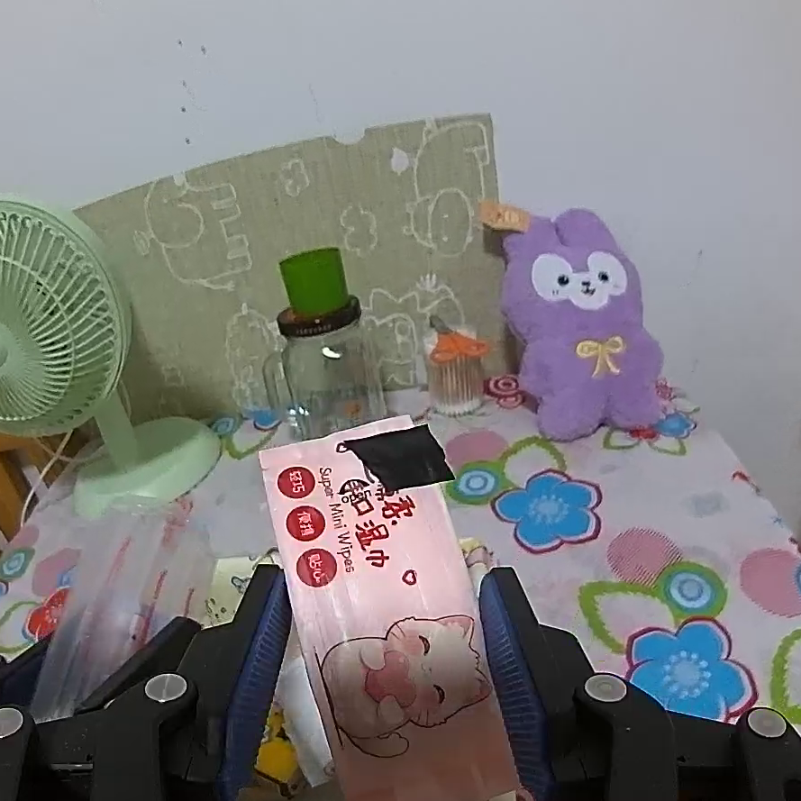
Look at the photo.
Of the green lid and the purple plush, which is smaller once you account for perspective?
green lid
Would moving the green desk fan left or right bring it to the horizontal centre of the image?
right
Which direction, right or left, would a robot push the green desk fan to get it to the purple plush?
right
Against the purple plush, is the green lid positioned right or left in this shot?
left
